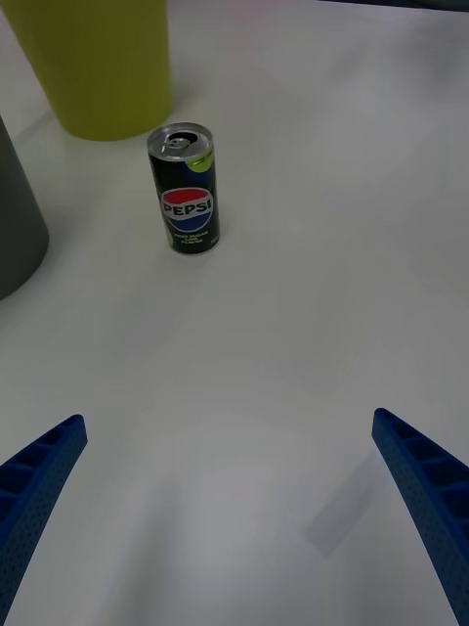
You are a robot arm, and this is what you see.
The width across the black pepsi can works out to 0.05 m.
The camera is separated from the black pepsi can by 0.29 m.
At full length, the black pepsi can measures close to 0.11 m.
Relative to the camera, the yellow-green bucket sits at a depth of 0.41 m.
